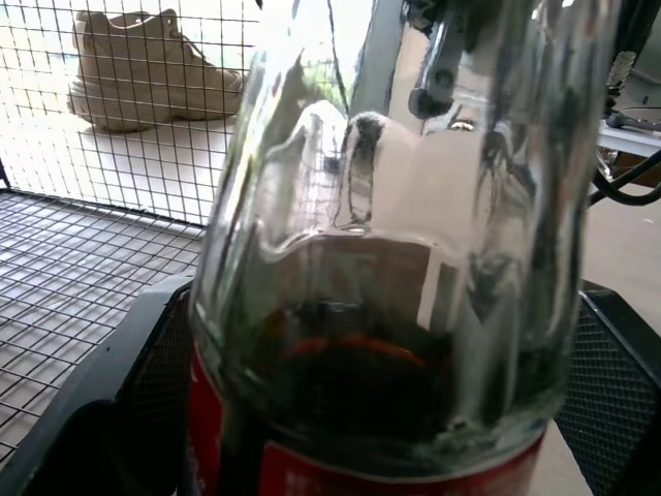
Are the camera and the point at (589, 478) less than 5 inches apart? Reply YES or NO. YES
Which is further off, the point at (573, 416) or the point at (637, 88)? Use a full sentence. Of the point at (573, 416) and the point at (637, 88), the camera is farther from the point at (637, 88).
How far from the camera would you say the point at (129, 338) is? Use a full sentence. Relative to the camera, the point at (129, 338) sits at a depth of 2.6 inches.
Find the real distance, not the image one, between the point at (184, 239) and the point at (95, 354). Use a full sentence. The Euclidean distance from the point at (184, 239) to the point at (95, 354) measures 8.5 inches.
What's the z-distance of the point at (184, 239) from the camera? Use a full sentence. In camera coordinates, the point at (184, 239) has a depth of 11.0 inches.
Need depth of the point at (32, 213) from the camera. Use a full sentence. The image puts the point at (32, 213) at a depth of 11.4 inches.
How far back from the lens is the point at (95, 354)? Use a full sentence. Relative to the camera, the point at (95, 354) sits at a depth of 2.9 inches.
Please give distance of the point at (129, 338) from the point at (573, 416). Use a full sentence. The point at (573, 416) lies at a distance from the point at (129, 338) of about 3.0 inches.
